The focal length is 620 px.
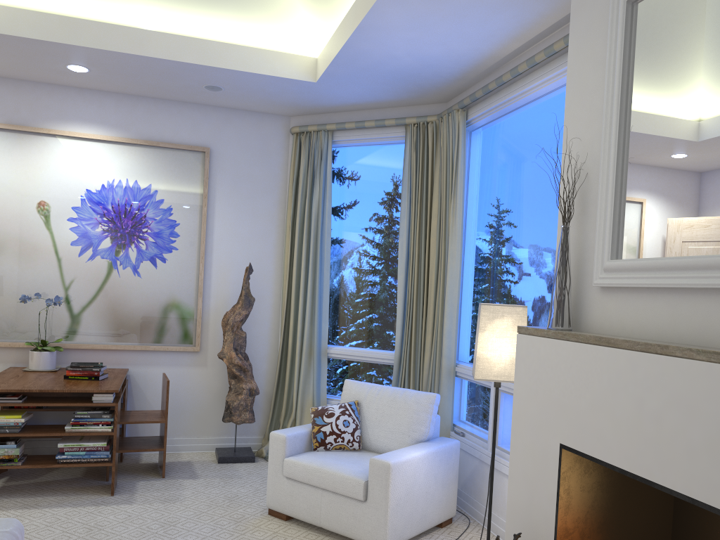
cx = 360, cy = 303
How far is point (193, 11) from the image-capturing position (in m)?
3.61

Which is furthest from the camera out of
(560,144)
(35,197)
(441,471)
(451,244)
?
(35,197)

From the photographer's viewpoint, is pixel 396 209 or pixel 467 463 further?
pixel 396 209

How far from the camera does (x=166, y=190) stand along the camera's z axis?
14.4 ft

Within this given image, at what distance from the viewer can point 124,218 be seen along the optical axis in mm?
4315

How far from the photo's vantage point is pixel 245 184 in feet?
15.0

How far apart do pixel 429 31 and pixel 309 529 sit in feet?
8.35

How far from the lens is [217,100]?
14.2 ft

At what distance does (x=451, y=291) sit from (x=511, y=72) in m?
1.29

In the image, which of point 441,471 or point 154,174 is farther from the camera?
point 154,174

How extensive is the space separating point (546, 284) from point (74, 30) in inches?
114

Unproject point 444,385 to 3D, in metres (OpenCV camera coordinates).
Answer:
(0.51, 0.50, 3.81)

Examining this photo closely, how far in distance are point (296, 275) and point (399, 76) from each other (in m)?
1.58

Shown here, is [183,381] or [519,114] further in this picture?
[183,381]

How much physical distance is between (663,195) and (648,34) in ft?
1.60

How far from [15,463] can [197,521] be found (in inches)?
42.0

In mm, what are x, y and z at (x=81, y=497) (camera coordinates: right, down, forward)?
(-1545, 1078, 3458)

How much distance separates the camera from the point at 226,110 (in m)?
4.50

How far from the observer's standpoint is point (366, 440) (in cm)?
342

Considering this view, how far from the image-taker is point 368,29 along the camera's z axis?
3.03 m

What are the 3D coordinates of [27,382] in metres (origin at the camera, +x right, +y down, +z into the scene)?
(-1.92, 0.45, 3.59)

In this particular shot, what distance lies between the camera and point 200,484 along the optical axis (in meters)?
3.80

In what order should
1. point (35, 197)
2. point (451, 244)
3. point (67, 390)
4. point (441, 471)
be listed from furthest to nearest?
point (35, 197), point (451, 244), point (67, 390), point (441, 471)
